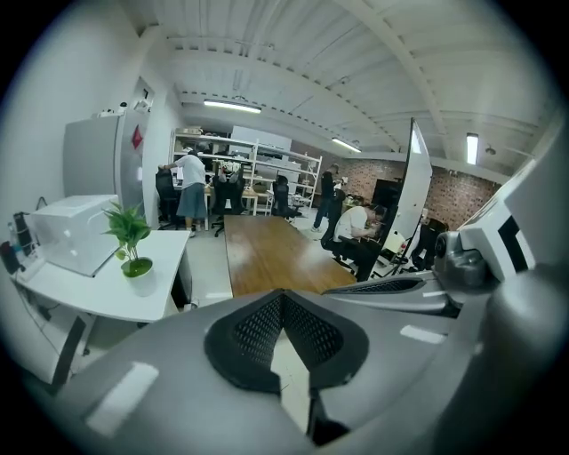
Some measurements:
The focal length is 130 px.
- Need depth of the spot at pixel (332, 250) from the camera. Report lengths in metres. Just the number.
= 1.59
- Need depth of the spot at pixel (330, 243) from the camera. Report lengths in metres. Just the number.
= 1.61
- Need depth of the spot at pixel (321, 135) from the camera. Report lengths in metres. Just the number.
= 3.55
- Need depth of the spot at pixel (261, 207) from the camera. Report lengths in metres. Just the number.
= 3.35
